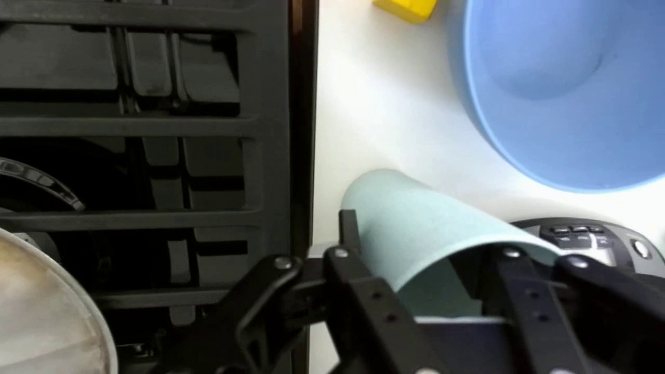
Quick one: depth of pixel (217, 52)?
21.8 cm.

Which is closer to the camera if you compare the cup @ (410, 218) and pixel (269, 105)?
The cup @ (410, 218).

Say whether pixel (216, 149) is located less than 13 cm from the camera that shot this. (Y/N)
N.

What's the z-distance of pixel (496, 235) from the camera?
13.3 cm.

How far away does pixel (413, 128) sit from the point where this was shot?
26.3 cm.

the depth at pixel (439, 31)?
24.0 cm.

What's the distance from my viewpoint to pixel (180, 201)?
24.3 cm.

